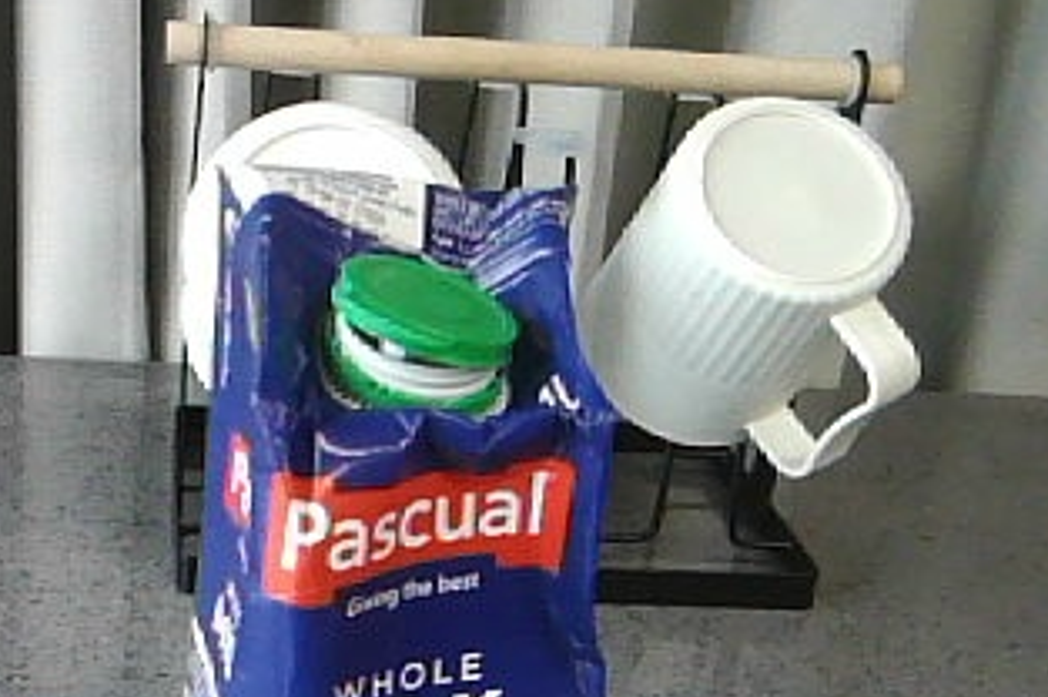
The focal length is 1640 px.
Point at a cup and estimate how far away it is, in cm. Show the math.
Position in the image: (765, 242)
Edge pixels: (680, 440), (875, 147)
Size in the image = √((875 − 680)² + (440 − 147)²) = 352 px
True size ≈ 11.4 cm
Distance = focal length × true size / size in the image = 1640 × 11.4 / 352 = 53.1 cm
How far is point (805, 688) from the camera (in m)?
0.531
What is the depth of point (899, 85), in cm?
55.2
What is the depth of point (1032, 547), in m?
0.639
